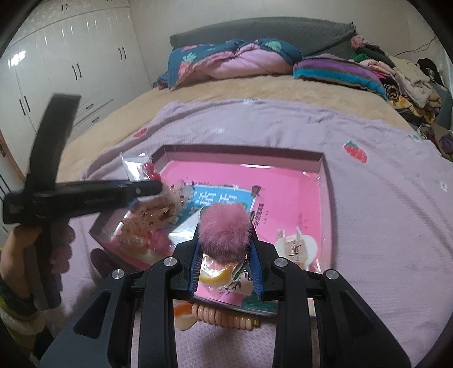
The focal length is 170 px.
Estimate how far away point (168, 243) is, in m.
0.205
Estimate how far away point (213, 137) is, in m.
0.374
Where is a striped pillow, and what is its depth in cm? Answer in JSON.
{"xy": [324, 68], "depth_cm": 70.5}
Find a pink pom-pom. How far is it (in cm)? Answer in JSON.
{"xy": [224, 234], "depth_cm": 9.2}
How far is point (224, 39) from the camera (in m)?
1.416
